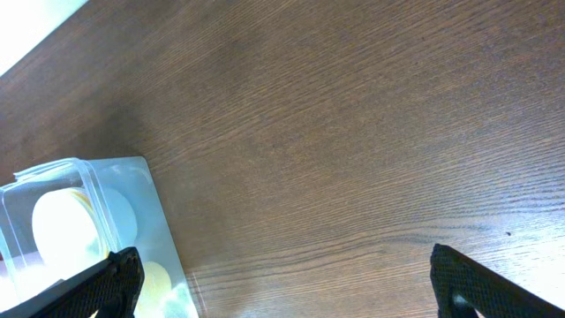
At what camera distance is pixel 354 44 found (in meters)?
0.279

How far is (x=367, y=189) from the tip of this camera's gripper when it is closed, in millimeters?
219

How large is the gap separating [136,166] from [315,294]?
0.889 feet

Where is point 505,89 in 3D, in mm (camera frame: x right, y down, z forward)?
(194, -59, 244)

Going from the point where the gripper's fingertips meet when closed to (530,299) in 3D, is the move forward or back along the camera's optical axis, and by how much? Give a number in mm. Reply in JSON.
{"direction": "back", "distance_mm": 36}

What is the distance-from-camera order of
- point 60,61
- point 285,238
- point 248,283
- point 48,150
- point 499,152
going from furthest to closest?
point 48,150 > point 60,61 > point 248,283 > point 285,238 > point 499,152

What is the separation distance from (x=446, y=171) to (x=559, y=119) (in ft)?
0.306

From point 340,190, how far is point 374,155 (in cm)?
5.1

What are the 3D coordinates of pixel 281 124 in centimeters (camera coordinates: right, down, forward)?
(0.1, -3.7, 31.5)

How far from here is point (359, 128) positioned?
288 millimetres

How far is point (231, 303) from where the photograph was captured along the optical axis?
1.217ft

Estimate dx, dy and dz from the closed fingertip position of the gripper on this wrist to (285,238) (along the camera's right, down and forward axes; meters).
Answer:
(0.007, 0.059, 0.238)

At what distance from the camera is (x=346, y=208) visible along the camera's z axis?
30.4 cm

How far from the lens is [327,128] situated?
0.980ft

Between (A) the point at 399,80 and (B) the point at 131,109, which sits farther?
(B) the point at 131,109

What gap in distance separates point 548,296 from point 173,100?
1.423ft

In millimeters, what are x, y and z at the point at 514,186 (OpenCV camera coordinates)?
(209, 26, 252)

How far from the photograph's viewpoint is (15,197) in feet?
1.191

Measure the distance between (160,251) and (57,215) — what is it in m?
0.131

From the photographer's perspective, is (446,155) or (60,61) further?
(60,61)

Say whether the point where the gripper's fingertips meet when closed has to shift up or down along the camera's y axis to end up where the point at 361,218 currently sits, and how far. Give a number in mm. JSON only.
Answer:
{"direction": "down", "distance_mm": 29}

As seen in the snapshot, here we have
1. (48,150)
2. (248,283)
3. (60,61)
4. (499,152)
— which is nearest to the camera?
(499,152)

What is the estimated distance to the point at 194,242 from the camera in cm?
37.6

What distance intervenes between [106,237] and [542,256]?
41.8cm

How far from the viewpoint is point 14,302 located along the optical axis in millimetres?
399

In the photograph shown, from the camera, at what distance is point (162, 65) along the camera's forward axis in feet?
1.160

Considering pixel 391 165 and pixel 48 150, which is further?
pixel 48 150
